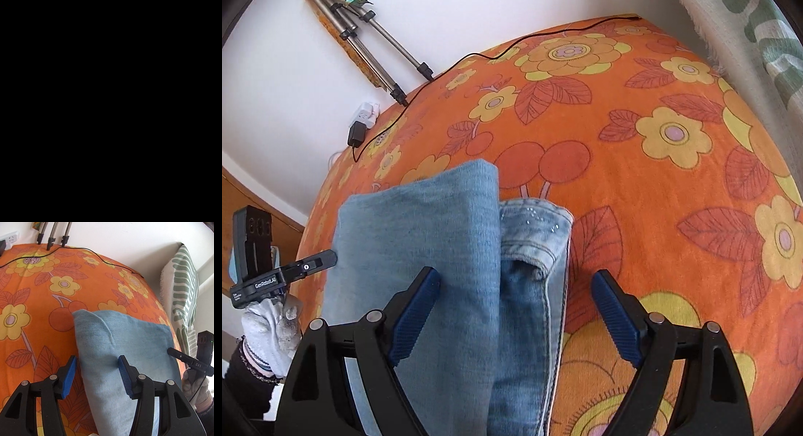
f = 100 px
Measured from the camera, the pants at (x=116, y=340) is 13 cm away.
The orange floral cloth at (x=17, y=300) and point (x=117, y=377) sit about 20 cm from each other.
As the crow flies, point (x=126, y=384) to point (x=21, y=292) is 22 cm.
Looking at point (x=130, y=326) and point (x=117, y=377), the one further back is point (x=130, y=326).
Seen from the camera, point (x=180, y=289) lies at a depth of 43 cm.
From the viewpoint of this photo, point (x=105, y=295) is 24 cm away.
Looking at point (x=86, y=374) and point (x=21, y=292), what sits nearer the lens is point (x=86, y=374).
The orange floral cloth at (x=17, y=300) has a depth from the camera of 12 cm.
